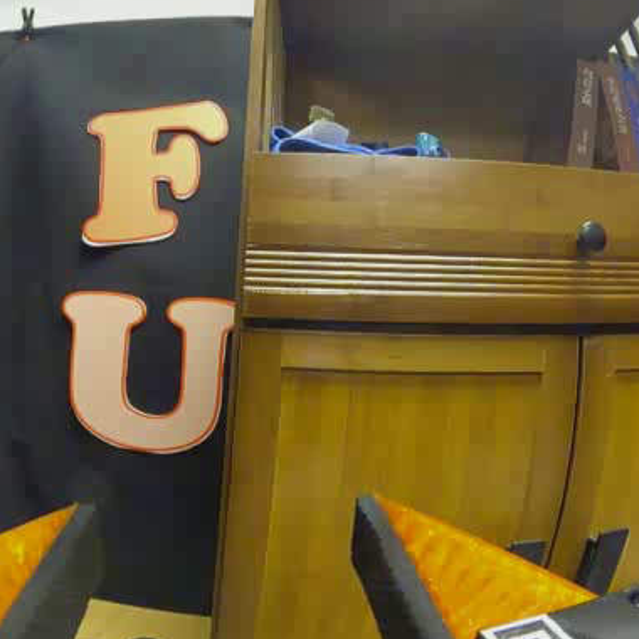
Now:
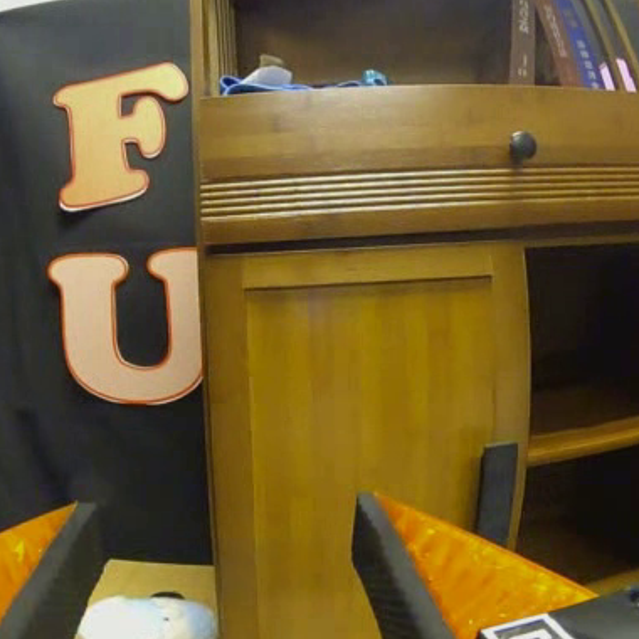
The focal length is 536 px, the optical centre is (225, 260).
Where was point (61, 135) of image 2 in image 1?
[92, 164]
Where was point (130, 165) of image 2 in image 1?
[159, 205]
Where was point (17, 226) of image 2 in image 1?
[35, 254]
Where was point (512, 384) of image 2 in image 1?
[546, 483]
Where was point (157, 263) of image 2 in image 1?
[177, 310]
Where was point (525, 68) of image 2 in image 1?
[585, 144]
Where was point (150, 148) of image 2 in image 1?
[182, 189]
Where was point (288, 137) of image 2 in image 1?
[346, 206]
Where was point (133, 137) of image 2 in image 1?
[166, 175]
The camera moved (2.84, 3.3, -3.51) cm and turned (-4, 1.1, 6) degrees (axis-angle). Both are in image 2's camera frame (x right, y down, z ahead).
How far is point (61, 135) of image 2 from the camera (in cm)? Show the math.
Match in image 1: (92, 164)
Lens distortion: too large to triangulate
Depth by eye: about 104.3 cm
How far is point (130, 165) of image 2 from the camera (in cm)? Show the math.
Match in image 1: (159, 205)
Lens distortion: too large to triangulate
Depth by eye: about 101.1 cm
